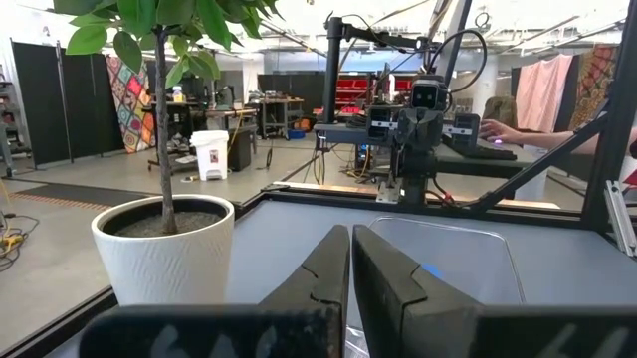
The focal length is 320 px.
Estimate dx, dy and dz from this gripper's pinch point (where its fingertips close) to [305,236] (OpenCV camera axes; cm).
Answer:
(-4.1, 8.3, 49.8)

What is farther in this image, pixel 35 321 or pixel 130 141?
pixel 130 141

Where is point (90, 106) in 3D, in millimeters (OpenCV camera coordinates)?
(-3729, -1213, 5147)

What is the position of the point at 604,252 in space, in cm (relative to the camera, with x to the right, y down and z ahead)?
(49.0, 12.1, 55.2)

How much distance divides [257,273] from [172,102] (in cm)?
477.9

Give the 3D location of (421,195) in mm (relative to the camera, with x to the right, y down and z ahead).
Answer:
(226, 30, 729)

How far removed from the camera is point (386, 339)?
6.9 centimetres

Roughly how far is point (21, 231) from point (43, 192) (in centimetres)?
119.8

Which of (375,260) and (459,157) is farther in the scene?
(459,157)

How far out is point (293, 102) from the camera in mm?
5803

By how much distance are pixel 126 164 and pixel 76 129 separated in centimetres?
96.5

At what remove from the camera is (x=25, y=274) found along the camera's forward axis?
202.7 centimetres

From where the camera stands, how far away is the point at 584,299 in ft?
1.383

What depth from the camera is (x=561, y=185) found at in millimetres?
3987

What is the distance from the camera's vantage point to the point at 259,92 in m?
5.504

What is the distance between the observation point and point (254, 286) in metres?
0.442

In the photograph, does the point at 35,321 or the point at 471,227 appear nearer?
the point at 471,227

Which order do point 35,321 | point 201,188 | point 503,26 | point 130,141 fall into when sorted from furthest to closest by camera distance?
point 130,141 > point 503,26 > point 201,188 > point 35,321

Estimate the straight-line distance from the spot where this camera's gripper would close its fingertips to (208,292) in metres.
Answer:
0.256

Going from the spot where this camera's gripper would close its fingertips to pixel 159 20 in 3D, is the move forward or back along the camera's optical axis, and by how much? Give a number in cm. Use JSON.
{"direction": "forward", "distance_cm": 10.0}

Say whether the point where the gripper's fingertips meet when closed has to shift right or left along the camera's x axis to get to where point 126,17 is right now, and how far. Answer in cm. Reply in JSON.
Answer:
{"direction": "left", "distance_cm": 13.9}

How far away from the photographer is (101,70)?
5.218 metres

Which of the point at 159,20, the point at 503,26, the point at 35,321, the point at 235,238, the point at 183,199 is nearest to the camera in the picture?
the point at 159,20

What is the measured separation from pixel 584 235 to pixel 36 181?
538.3cm

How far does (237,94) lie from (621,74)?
543.3 cm

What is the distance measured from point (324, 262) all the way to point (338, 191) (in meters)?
0.758

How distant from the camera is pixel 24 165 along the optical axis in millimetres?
4667
